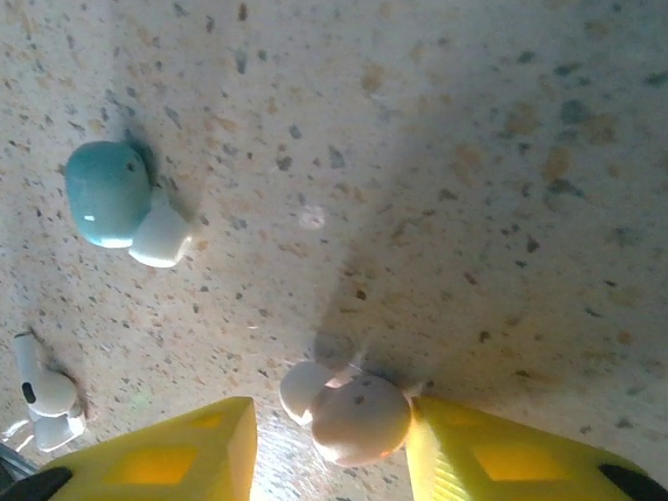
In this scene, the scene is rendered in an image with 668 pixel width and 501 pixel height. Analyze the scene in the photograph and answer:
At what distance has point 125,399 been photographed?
0.156 meters

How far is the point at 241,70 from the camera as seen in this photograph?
0.232 ft

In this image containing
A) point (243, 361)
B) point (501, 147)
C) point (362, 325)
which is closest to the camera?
point (501, 147)

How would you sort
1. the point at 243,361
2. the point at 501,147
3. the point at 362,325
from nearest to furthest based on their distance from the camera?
1. the point at 501,147
2. the point at 362,325
3. the point at 243,361

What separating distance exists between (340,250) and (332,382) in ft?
0.103

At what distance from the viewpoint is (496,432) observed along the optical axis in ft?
0.240

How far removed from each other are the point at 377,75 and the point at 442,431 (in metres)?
0.055

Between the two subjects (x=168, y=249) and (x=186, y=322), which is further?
(x=186, y=322)

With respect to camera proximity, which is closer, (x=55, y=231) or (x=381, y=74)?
(x=381, y=74)

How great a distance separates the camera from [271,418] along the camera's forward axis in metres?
0.118

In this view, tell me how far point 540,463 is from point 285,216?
2.21 inches

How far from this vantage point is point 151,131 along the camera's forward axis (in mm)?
86

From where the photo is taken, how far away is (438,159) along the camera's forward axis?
64mm

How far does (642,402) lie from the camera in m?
0.068

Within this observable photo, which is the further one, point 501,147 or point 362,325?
point 362,325

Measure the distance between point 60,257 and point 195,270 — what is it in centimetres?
5.3

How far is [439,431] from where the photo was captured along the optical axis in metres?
0.073

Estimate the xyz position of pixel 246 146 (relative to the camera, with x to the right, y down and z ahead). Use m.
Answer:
(-0.015, -0.018, 0.078)

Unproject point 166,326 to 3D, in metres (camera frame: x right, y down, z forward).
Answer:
(-0.044, 0.020, 0.119)

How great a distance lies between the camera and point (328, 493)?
0.124 m

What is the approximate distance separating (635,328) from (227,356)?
0.281 ft

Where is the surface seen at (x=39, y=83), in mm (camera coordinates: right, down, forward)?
(-62, -35, 94)
